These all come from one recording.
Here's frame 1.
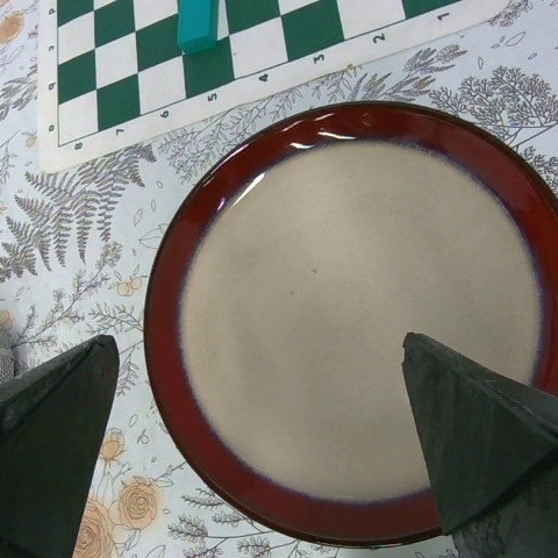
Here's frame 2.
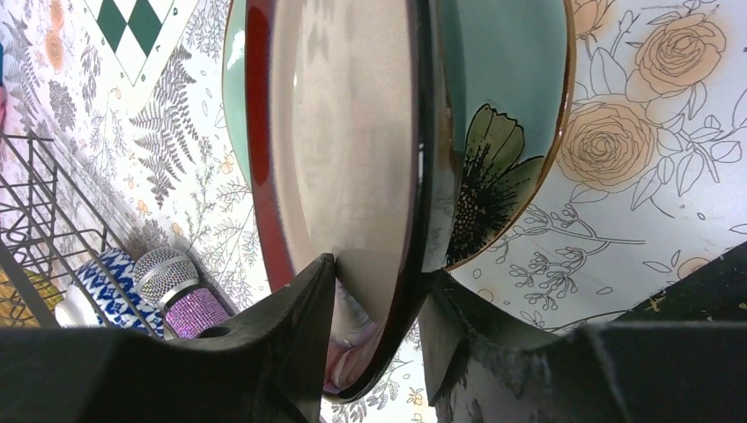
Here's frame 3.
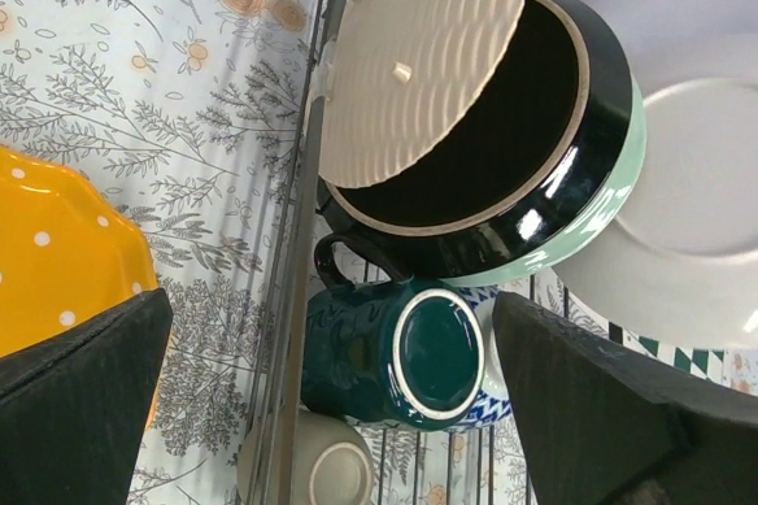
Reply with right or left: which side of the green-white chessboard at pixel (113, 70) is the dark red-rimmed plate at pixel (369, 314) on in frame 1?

Right.

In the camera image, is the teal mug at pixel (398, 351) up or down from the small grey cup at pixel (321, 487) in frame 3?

Up.

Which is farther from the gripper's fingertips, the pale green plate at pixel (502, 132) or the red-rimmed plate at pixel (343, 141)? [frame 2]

The pale green plate.

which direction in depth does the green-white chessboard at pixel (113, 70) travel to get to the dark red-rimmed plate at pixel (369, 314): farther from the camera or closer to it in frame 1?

Closer.

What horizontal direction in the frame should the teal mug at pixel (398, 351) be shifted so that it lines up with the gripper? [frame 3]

Left.

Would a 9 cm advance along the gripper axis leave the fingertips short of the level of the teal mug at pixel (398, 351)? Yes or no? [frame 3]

No.

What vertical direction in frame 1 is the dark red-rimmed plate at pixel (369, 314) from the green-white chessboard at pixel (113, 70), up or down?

Down.

